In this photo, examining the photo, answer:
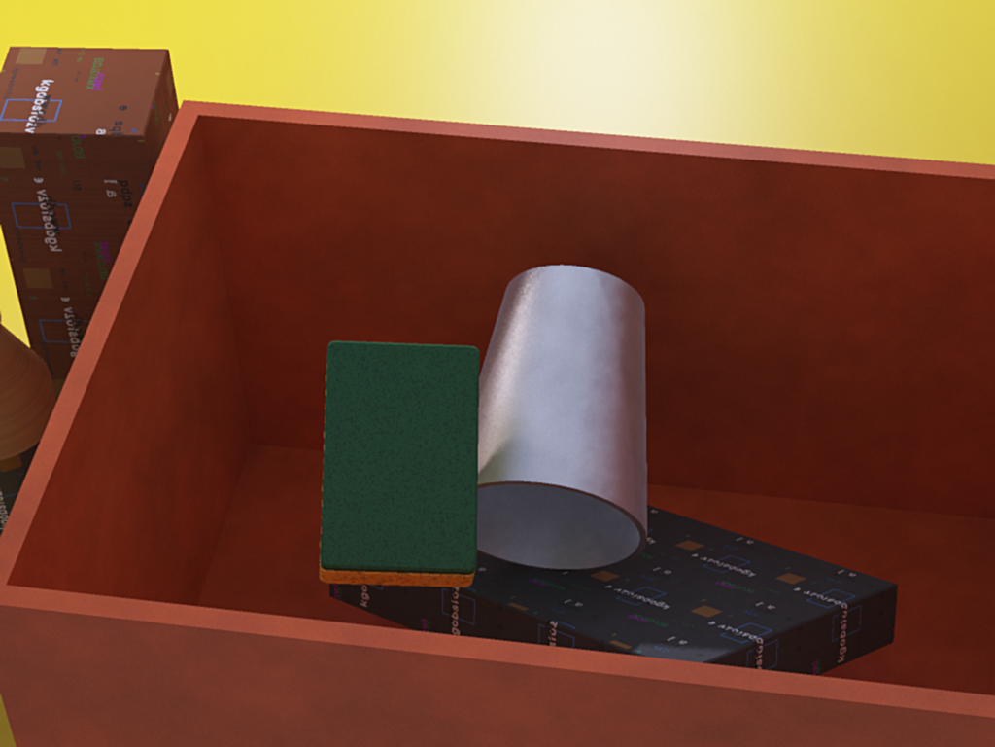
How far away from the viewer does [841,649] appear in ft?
3.495

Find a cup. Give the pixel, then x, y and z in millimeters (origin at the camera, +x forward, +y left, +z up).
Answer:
(564, 424), at (1032, -28, -21)

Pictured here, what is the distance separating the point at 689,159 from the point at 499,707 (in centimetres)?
29.3

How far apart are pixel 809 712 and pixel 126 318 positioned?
34.6cm

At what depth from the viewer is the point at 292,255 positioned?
118.1 cm

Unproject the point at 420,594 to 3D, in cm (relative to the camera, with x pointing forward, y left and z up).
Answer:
(109.0, 3.4, -9.7)

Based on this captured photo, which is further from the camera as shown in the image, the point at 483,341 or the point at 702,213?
the point at 483,341

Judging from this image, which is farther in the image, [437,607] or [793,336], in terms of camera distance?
[793,336]

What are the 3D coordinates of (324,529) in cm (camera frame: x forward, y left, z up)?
(99.0, 6.9, -6.2)

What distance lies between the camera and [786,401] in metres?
1.192

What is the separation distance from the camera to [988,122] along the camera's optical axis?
144.5 centimetres

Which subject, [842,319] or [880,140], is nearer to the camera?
[842,319]

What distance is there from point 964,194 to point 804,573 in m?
0.180

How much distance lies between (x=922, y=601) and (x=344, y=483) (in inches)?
13.14

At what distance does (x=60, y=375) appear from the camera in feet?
4.075

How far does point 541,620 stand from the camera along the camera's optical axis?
1.039 metres

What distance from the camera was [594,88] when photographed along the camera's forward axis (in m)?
1.482

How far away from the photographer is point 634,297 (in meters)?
1.087
